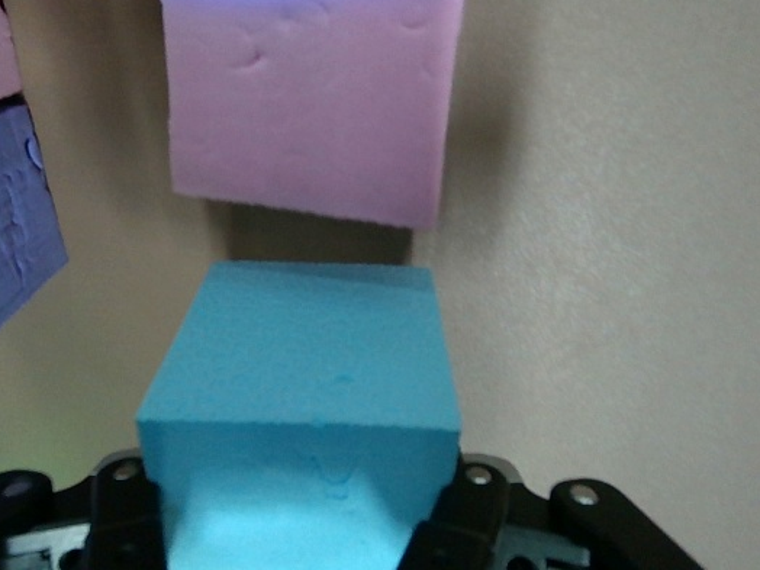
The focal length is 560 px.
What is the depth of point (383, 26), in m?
0.103
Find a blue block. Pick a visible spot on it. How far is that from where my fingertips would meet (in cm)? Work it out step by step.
Where the fingertips would meet: at (317, 440), depth ≈ 16.4 cm
Blue block: at (300, 421), depth ≈ 10.0 cm
Ahead = object depth - fingertip depth = 10.0 - 16.4 = -6.4 cm
Right of the fingertips ≈ 0.1 cm
Down from the fingertips ≈ -2.8 cm
Straight-line distance = √(ahead² + right² + down²) = √((-6.4)² + 0.1² + (-2.8)²) = 7.0 cm
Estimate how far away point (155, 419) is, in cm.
10.0
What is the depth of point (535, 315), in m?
0.188
